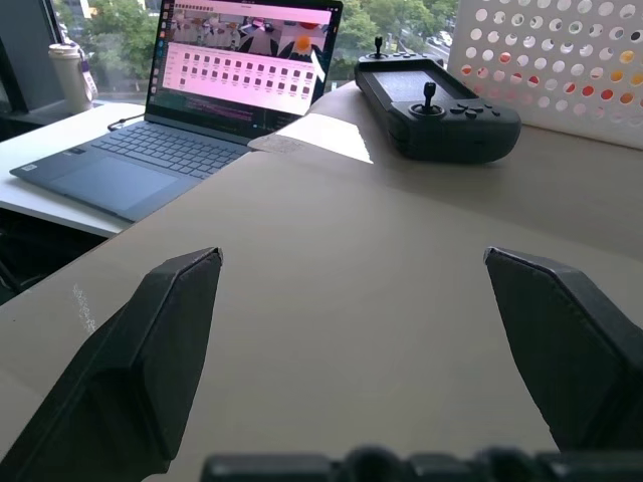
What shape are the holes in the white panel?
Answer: The holes in the white panel are round.
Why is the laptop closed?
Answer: The laptop isn't closed; it is open with its screen on.
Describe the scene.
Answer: A gripper with two dark jaws is held over a mostly bare, light-coloured table. A black handheld controller with joysticks sits at the far end near a white perforated panel, and an open laptop is on a white surface to the left. Trees are visible through the windows behind.
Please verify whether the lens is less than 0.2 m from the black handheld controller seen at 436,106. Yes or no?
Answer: no
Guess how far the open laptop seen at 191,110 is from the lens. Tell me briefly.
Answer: About 0.632 m.
